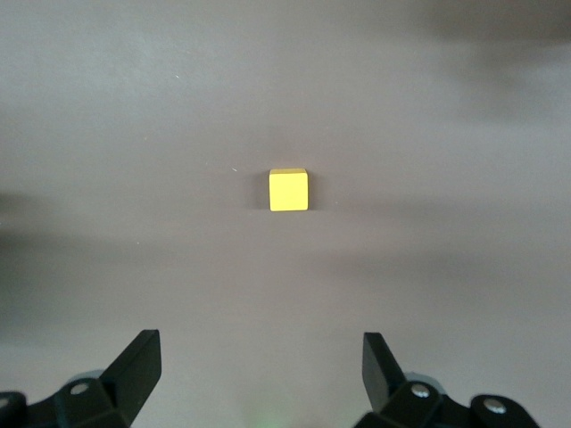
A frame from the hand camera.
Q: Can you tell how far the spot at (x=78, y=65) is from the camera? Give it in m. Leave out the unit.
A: 0.456
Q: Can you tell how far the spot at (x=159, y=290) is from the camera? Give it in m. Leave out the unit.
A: 0.544
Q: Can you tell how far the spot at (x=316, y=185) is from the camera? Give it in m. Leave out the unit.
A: 0.497
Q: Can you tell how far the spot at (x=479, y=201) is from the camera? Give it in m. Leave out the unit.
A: 0.500
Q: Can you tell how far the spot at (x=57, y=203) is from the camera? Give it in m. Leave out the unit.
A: 0.508
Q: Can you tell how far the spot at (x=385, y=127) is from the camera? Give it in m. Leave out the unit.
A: 0.474
